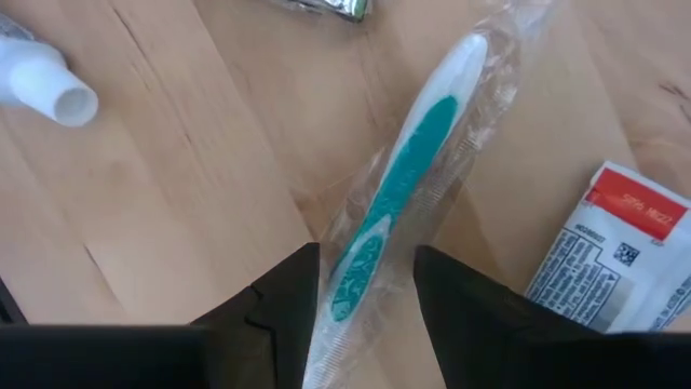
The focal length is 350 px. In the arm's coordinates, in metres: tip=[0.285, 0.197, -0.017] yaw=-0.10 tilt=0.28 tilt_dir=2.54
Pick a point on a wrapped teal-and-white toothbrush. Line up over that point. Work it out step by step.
Wrapped teal-and-white toothbrush: at (405, 185)
Going straight down, the gripper lands at: (376, 255)
Offset right in the image ~ 0.009 m
Offset up in the image ~ 0.025 m
Image right, in the arm's axes = (cos(yaw), sin(yaw)) = (cos(-0.10), sin(-0.10)) = (0.995, -0.100)
Image up, in the arm's axes = (-sin(yaw), cos(yaw)) = (0.100, 0.995)
Move = offset right * image right + offset up * image up = 0.009 * (0.995, -0.100) + 0.025 * (0.100, 0.995) = (0.011, 0.024) m
New position = tip + move = (0.285, 0.197) + (0.011, 0.024) = (0.296, 0.221) m
Length of the move = sqrt(0.011**2 + 0.024**2) = 0.026 m
Already lined up (within 0.02 m)? 0.026 >= 0.02, so no
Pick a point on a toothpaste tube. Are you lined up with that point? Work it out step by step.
Toothpaste tube: at (620, 249)
Going straight down, the gripper lands at: (376, 255)
Offset right in the image ~ 0.059 m
Offset up in the image ~ 0.012 m
Image right, in the arm's axes = (cos(yaw), sin(yaw)) = (cos(-0.10), sin(-0.10)) = (0.995, -0.100)
Image up, in the arm's axes = (-sin(yaw), cos(yaw)) = (0.100, 0.995)
Move = offset right * image right + offset up * image up = 0.059 * (0.995, -0.100) + 0.012 * (0.100, 0.995) = (0.060, 0.006) m
New position = tip + move = (0.285, 0.197) + (0.060, 0.006) = (0.345, 0.203) m
Length of the move = sqrt(0.060**2 + 0.006**2) = 0.060 m
Lined up (within 0.02 m)? 0.060 >= 0.02, so no
